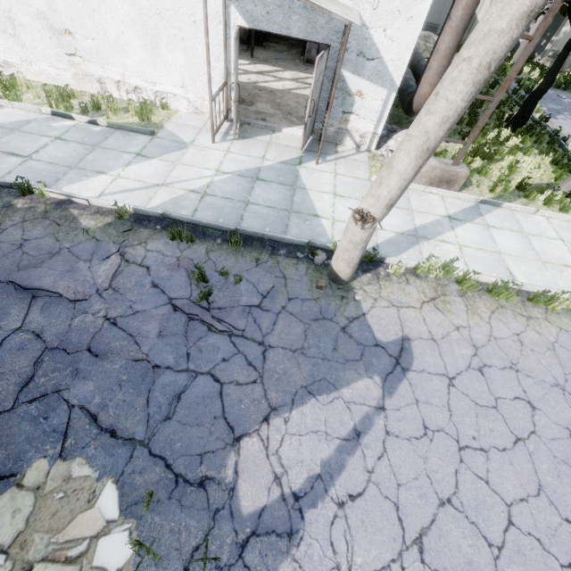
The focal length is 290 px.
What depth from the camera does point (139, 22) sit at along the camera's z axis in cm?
730

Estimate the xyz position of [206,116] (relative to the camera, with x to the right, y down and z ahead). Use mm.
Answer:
(-2446, -5237, 8844)

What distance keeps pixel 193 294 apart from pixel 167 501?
2791mm

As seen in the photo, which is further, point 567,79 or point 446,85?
point 567,79

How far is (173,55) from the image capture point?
305 inches

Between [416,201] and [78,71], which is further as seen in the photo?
[78,71]

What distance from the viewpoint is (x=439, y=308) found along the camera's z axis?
212 inches

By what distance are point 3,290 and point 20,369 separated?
1481 millimetres

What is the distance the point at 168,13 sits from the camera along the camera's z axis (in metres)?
7.09

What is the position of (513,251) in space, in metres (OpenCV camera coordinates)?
(5.42, -0.82, 6.79)

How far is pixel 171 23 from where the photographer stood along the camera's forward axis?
723 cm

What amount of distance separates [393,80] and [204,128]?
17.5ft

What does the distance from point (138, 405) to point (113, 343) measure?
1034 mm

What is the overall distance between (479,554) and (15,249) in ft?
26.0

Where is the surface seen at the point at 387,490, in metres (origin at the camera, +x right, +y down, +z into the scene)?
(1.25, 2.51, 3.50)

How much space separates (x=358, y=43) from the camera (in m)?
7.04

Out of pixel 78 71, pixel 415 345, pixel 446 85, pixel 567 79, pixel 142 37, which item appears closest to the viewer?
pixel 446 85

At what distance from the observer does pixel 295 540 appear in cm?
310

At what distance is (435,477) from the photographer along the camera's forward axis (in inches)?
144

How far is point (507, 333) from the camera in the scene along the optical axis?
207 inches

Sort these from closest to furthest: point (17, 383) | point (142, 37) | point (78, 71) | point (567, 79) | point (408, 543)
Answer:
point (408, 543), point (17, 383), point (142, 37), point (78, 71), point (567, 79)

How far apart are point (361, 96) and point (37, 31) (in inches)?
355

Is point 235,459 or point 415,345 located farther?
point 415,345
